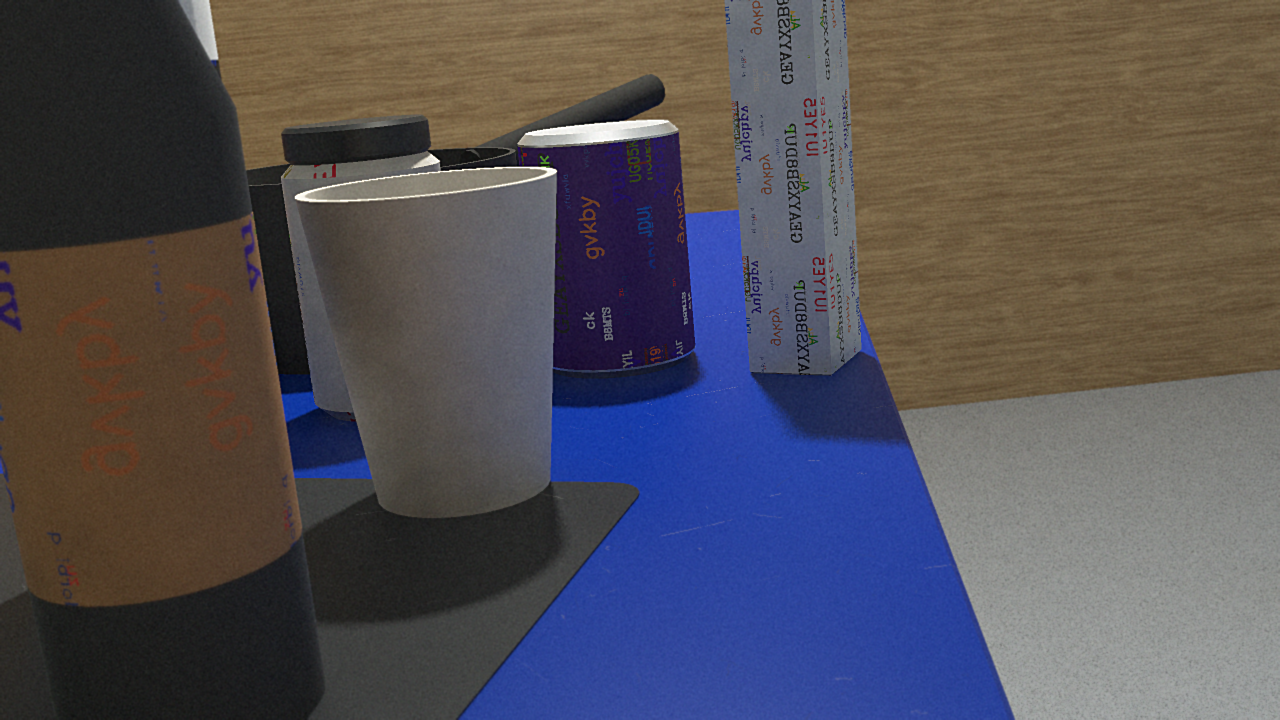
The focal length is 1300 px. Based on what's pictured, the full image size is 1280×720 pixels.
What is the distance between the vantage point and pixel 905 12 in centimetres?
300.1

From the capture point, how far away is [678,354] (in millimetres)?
596

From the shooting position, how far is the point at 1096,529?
93.80 inches

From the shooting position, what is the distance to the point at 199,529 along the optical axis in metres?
0.27

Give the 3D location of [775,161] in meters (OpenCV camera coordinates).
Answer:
(0.057, -0.083, 0.546)

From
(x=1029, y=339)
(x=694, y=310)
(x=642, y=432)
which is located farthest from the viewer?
(x=1029, y=339)

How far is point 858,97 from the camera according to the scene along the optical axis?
3.04 metres

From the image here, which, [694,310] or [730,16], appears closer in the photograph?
[730,16]

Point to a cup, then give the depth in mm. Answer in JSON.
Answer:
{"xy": [443, 330], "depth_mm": 403}

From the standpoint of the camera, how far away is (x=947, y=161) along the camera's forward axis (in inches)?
121.59

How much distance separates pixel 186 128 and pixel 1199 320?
10.898 feet

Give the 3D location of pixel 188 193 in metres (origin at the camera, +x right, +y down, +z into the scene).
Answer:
(-0.091, -0.034, 0.264)

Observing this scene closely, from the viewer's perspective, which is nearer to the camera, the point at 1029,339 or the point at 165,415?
the point at 165,415

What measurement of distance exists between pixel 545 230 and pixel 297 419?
20.0cm

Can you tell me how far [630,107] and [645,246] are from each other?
29.7 cm

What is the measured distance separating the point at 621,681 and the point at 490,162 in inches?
16.02

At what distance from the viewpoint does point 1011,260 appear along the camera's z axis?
124.31 inches

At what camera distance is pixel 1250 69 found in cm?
310.4
